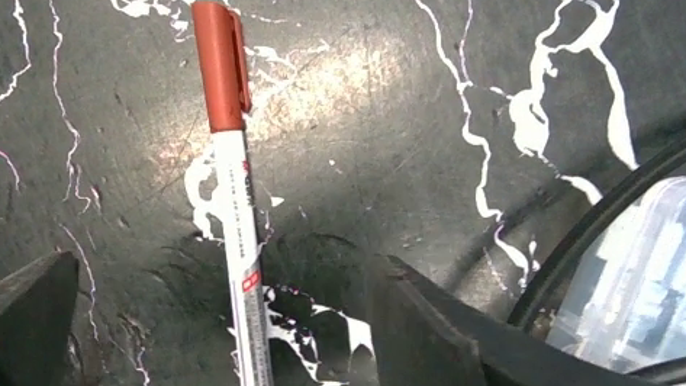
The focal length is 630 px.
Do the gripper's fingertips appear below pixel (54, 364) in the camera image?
no
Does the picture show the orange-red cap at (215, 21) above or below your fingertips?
above
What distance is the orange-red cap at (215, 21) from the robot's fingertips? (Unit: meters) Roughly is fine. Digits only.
0.09
